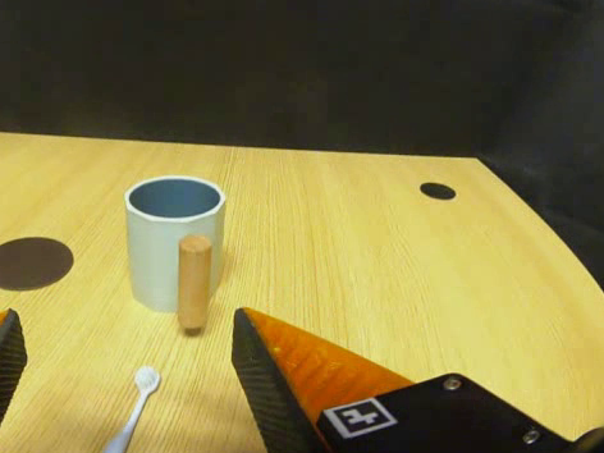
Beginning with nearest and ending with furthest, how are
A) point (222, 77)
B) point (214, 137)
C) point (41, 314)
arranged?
point (41, 314) < point (222, 77) < point (214, 137)

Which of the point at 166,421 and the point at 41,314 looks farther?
the point at 41,314

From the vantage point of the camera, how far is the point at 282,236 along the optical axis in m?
0.436

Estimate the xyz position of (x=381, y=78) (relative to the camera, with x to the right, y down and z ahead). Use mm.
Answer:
(132, -228, 565)

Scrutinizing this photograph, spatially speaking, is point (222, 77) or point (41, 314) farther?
point (222, 77)

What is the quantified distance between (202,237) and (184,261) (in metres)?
0.021

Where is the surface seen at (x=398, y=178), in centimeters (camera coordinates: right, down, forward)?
(14.4, -7.0, 58.7)

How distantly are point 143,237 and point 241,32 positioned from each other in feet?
1.273

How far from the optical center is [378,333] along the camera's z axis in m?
0.328

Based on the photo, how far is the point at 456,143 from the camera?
64.7 cm

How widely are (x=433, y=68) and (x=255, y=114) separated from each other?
0.290m

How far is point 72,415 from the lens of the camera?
0.695 feet

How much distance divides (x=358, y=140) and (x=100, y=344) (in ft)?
1.652

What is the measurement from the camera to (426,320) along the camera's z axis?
1.129ft

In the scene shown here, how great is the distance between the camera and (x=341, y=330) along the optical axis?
32.6 centimetres

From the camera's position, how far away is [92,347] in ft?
0.870

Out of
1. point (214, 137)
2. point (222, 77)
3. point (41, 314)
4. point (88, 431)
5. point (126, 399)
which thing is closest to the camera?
point (88, 431)

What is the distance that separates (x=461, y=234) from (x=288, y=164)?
0.919 feet

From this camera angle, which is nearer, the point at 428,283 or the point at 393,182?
the point at 428,283

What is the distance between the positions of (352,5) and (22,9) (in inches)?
19.83

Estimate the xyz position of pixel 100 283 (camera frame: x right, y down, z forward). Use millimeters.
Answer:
(-170, 62, 328)

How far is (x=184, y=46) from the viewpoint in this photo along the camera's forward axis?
1.681 feet

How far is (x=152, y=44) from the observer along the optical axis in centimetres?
50.5
